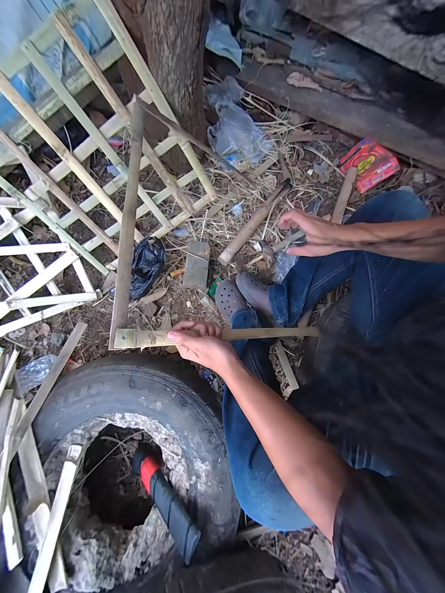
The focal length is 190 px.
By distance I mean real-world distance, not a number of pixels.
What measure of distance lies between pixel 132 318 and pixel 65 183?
0.66 meters

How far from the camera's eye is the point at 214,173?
810 mm

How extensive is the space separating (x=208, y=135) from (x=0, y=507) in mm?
1219

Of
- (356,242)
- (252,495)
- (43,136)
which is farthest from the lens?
(43,136)

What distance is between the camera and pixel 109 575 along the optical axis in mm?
425

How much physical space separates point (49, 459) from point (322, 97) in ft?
4.95

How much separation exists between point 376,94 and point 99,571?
5.403ft

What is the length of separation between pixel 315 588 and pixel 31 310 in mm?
1268

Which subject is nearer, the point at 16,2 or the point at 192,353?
the point at 192,353

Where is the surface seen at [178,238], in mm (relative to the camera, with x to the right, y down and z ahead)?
(-178, -232, 767)

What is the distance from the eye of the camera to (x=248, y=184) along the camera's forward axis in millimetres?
789

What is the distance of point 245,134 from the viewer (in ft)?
2.75

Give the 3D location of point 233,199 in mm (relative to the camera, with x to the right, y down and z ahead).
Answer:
(43, -394, 778)

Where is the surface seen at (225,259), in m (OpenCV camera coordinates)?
(0.010, -0.139, 0.716)

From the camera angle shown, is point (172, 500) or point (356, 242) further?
point (172, 500)

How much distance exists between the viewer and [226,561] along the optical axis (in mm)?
376

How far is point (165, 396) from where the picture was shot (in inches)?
17.61

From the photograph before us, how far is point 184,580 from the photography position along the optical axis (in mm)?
340

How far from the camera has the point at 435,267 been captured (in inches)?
15.68

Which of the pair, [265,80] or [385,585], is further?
[265,80]

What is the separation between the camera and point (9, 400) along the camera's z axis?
0.41 metres

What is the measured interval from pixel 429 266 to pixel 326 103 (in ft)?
2.68

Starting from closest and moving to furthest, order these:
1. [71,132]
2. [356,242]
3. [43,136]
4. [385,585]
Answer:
[385,585] < [356,242] < [43,136] < [71,132]
